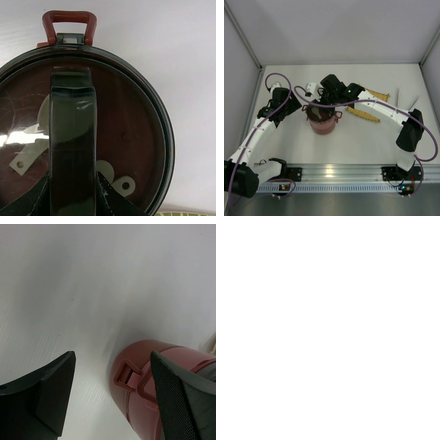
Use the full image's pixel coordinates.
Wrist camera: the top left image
### For alignment with the dark handle at <73, 135>, what lateral step should the arm take in cm?
Laterally, the dark handle at <73, 135> lies away from the gripper tips by 0.1 centimeters right.

